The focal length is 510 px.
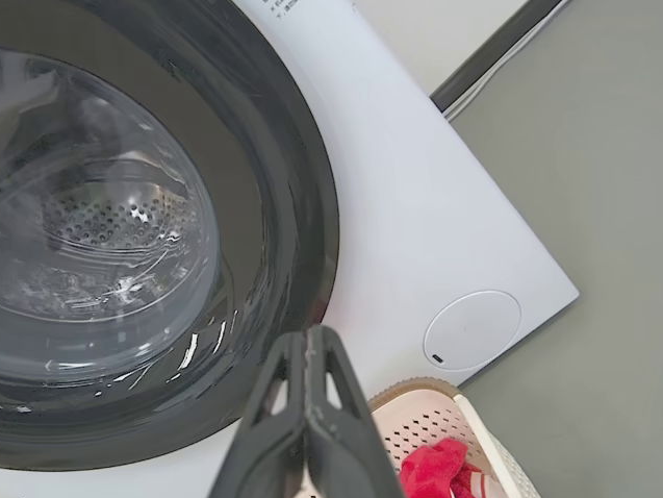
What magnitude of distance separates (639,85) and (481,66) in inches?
10.56

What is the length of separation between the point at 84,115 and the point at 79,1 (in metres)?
0.103

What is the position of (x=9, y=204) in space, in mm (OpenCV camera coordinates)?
(-265, -36, 402)

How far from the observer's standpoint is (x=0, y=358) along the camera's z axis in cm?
44.4

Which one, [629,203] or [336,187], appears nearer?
[336,187]

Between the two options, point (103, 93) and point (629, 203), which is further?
point (629, 203)

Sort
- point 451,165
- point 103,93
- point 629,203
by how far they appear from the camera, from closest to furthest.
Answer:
1. point 103,93
2. point 451,165
3. point 629,203

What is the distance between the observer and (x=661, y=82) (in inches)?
25.21

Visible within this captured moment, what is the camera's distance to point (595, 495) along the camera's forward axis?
1.466ft

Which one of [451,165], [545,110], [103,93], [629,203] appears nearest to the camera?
[103,93]

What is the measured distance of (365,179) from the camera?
1.369ft

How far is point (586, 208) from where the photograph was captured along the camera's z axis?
618mm

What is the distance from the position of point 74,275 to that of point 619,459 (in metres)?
0.510

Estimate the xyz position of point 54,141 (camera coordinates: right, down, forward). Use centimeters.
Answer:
(-21.5, -8.4, 38.3)

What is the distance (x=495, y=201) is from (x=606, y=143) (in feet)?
0.947

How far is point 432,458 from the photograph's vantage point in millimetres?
476

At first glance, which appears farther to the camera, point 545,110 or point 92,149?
point 545,110

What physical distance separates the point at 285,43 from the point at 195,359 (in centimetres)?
28.4

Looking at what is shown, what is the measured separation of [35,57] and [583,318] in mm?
550

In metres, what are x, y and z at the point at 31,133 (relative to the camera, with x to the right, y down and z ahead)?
(-0.229, -0.088, 0.375)

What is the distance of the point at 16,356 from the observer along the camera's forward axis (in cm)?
44.9

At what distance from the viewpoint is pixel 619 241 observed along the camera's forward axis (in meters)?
0.566

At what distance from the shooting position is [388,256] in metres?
0.464
